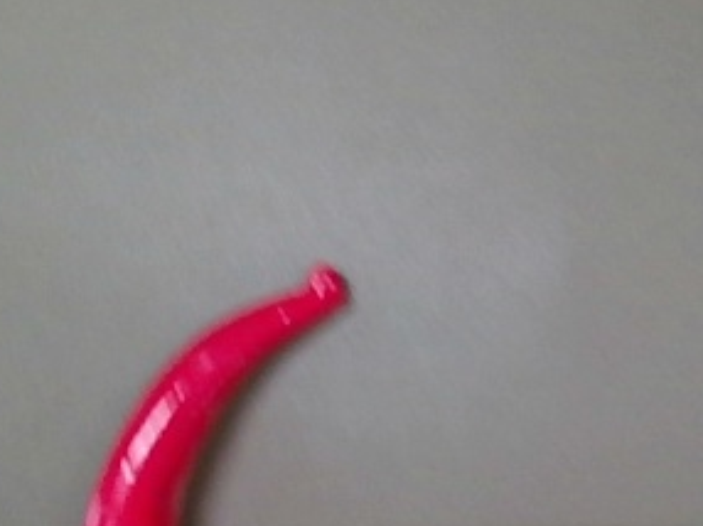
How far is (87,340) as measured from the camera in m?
0.295

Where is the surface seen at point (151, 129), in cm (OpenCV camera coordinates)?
(-6.0, -4.0, 30.1)

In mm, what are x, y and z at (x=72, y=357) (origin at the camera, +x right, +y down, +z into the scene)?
(-85, 30, 295)

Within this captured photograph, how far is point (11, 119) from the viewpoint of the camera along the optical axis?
1.023 feet

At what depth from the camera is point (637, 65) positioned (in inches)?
10.65

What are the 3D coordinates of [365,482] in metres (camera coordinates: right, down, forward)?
(0.004, 0.063, 0.269)

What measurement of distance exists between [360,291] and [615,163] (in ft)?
0.264

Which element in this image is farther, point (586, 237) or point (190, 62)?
point (190, 62)

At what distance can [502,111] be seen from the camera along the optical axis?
27.7 centimetres

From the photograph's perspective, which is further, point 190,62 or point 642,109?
point 190,62

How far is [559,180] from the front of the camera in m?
0.270

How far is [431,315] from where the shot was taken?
0.273m

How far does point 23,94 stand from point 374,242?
123 millimetres

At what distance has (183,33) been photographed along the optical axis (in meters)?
0.303

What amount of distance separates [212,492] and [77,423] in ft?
0.158

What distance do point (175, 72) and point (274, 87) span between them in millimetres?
32

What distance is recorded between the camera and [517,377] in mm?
264

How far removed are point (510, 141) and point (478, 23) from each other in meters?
0.036

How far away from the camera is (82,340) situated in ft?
0.969

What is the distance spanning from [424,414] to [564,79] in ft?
0.336
